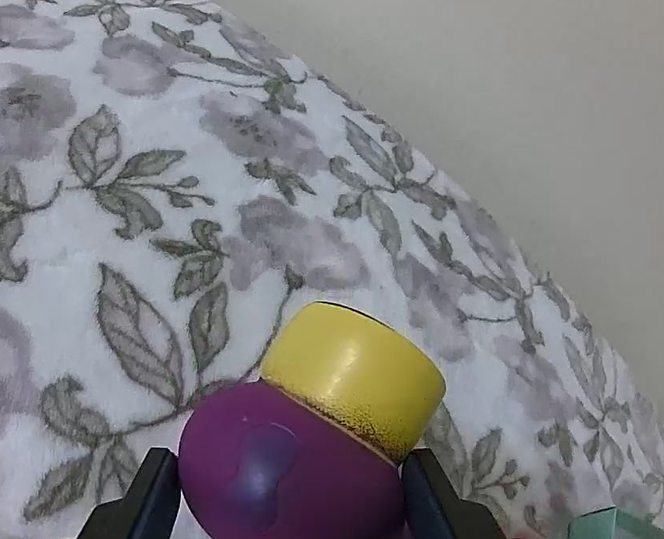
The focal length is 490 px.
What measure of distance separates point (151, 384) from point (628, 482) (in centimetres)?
30.7

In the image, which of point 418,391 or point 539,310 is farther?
point 539,310

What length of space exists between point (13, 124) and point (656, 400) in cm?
54.3

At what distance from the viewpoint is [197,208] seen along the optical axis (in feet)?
0.684

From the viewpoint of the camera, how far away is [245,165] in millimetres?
240

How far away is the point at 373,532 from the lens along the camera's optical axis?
0.093 m

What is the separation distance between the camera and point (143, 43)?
25.8cm

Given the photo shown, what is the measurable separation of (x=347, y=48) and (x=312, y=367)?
30.9cm

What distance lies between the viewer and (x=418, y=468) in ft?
0.317

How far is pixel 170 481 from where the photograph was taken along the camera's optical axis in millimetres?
92

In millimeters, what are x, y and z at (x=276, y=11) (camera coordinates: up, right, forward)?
(206, -39, 349)

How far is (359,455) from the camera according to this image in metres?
0.097

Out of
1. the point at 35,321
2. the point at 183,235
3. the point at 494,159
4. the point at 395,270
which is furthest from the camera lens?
the point at 494,159

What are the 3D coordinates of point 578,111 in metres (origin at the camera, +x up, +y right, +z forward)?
(0.118, 0.178, 0.310)

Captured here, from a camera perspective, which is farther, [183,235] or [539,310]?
[539,310]

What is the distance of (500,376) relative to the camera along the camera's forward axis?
0.252 metres

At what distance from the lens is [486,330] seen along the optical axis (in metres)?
0.269

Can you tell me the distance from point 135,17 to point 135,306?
216 mm

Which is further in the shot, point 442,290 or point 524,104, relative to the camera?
point 524,104

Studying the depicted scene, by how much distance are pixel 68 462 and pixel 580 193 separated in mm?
365

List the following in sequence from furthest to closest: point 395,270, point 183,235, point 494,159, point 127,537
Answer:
point 494,159 > point 395,270 > point 183,235 > point 127,537

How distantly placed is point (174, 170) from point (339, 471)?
0.545ft

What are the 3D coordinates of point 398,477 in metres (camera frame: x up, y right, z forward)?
(-0.046, 0.016, 0.102)
